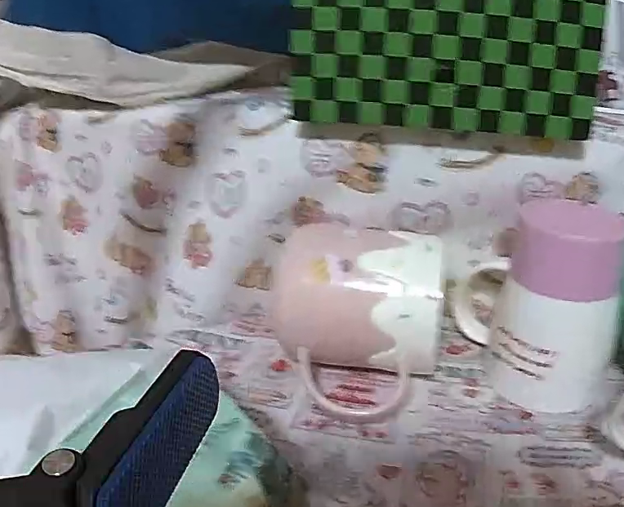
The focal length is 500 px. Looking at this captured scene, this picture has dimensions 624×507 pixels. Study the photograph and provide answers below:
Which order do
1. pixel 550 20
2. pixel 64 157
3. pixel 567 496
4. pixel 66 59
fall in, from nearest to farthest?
pixel 567 496 → pixel 550 20 → pixel 66 59 → pixel 64 157

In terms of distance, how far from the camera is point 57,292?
1.289 ft

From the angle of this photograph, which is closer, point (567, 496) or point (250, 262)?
point (567, 496)

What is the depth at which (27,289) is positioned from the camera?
0.393 m

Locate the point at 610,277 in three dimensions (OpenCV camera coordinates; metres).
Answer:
(0.150, 0.015, 0.223)

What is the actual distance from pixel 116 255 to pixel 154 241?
45mm

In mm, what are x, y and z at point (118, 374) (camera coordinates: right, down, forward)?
(-80, 49, 190)

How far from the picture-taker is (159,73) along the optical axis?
340mm

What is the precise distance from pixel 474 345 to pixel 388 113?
162mm

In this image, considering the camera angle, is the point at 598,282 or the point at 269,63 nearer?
the point at 598,282

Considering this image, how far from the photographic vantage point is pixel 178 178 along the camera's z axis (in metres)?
0.343

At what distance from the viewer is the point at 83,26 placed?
1.026 ft

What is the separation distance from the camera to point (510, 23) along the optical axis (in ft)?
0.749

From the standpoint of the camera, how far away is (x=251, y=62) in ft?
1.170

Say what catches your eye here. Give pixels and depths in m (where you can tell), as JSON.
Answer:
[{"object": "green checkered box", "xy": [449, 25], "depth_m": 0.237}, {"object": "pink band", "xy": [570, 253]}, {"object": "pink mug", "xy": [359, 307], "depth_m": 0.260}]

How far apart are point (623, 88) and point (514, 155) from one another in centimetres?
14.9

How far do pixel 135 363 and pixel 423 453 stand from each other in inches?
5.66

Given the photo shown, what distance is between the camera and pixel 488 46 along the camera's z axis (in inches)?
9.35
